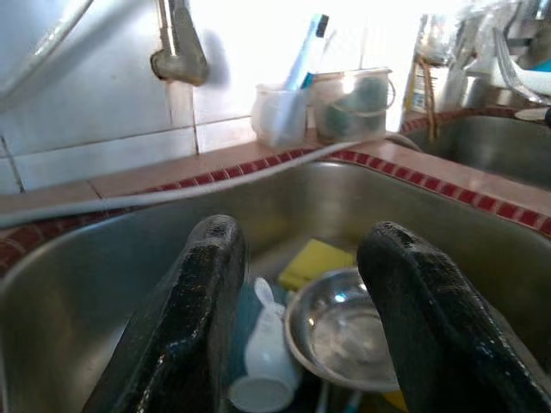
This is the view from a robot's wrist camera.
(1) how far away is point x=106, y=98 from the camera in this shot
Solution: 35.2 cm
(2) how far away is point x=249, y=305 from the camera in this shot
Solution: 33.8 cm
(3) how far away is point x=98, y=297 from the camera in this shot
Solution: 31.4 cm
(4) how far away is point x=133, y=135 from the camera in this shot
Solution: 38.5 cm
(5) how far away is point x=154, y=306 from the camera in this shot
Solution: 6.3 cm
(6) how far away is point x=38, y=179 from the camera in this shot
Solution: 33.8 cm
